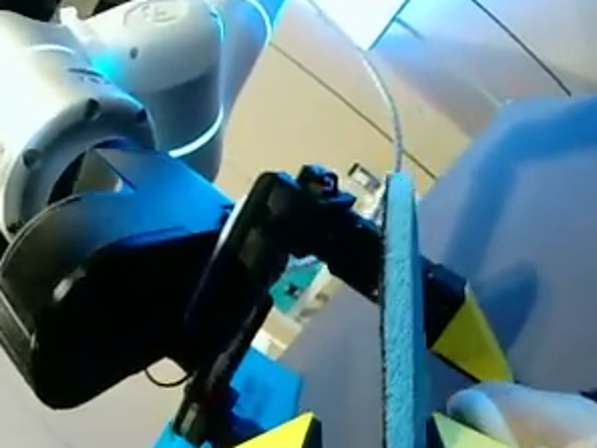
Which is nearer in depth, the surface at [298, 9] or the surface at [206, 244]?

Pretty sure it's the surface at [206, 244].

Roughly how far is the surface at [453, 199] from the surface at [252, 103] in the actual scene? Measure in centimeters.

Just about 171.0 cm.

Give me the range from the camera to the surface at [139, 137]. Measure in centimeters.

Depth: 20.2 cm.

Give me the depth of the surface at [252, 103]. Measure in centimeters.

Estimated at 221.0 cm.

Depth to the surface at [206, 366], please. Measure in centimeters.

It's 16.8 cm away.

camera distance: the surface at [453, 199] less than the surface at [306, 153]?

Yes.

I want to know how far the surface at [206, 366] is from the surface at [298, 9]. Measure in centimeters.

Just about 211.7 cm.

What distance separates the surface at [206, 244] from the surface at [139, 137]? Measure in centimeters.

They're about 9.0 cm apart.

